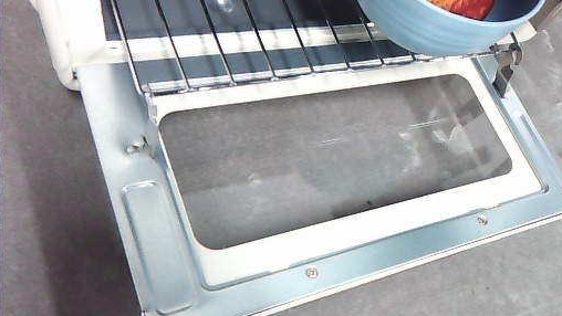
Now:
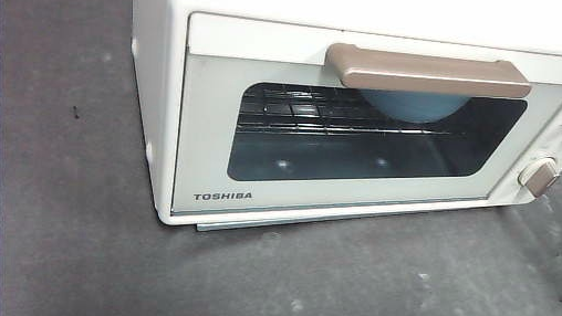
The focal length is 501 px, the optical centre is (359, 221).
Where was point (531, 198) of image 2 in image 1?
[532, 33]
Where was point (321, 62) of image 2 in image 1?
out of view
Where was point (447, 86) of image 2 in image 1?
out of view
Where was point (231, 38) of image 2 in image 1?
out of view
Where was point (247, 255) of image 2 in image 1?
[187, 123]
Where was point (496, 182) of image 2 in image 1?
hidden
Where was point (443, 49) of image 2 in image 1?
out of view
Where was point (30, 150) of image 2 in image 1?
out of view
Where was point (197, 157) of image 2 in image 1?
out of view
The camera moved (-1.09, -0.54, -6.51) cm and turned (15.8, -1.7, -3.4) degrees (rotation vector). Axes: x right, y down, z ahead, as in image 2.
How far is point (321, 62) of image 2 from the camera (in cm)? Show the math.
In image 1: out of view, so can't triangulate
Depth by eye ~ 29.3 cm
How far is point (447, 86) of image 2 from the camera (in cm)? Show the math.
In image 1: out of view, so can't triangulate
Depth by eye ~ 30.3 cm
